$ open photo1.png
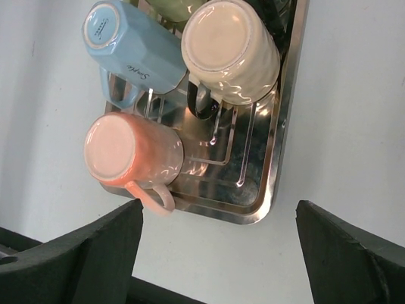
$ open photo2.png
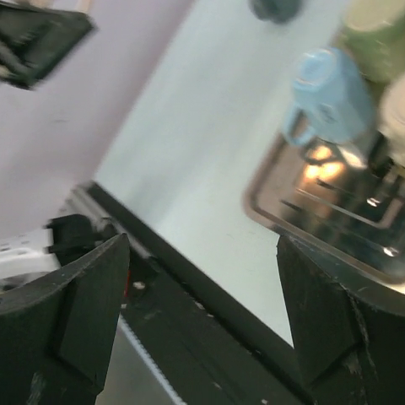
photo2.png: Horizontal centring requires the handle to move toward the left.
